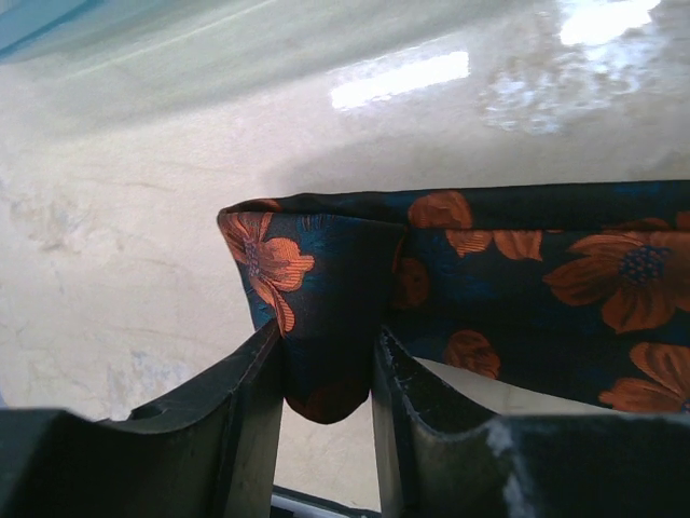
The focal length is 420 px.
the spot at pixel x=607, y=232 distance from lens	11.8 cm.
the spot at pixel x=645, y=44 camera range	11.2 cm.
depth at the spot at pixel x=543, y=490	3.0 cm.
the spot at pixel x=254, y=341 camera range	11.9 cm.
